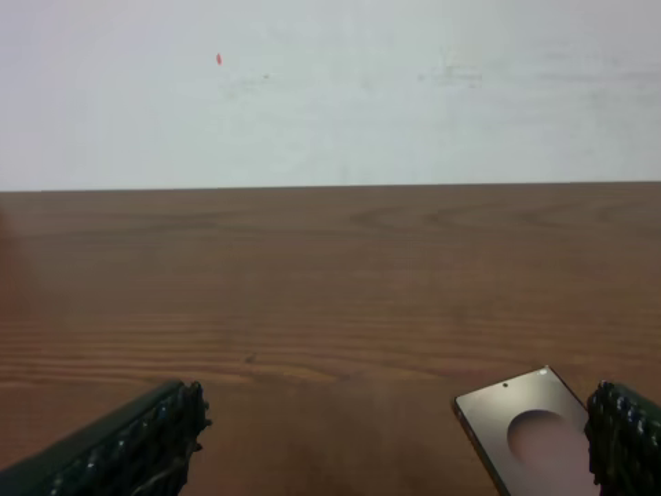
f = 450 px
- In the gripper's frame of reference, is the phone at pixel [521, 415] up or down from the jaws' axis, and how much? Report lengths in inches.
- Down by 5.8 inches.
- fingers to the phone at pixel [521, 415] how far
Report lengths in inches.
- Roughly 8.5 inches.
